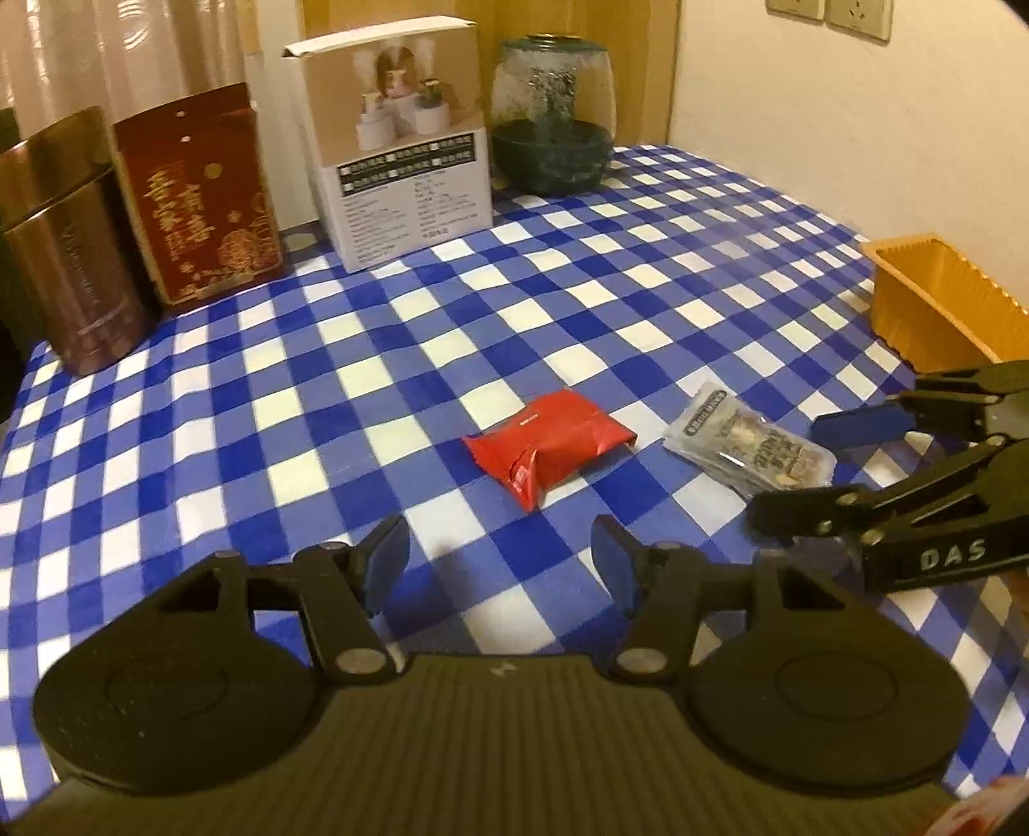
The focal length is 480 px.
Question: I need the 3D location of the red snack packet in the camera's coordinate frame (x right, y down, z forward). What is it in cm?
Answer: (2.0, 2.0, 20.8)

